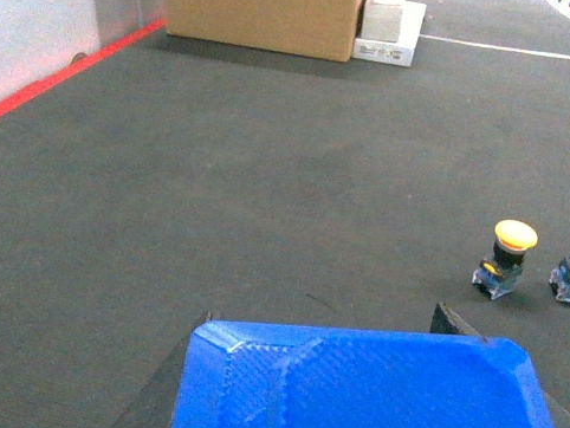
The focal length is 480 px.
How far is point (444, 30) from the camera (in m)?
1.458
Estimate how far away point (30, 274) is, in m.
0.483
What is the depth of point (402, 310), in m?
0.475
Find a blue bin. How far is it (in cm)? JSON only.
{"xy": [290, 410], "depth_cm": 5.9}
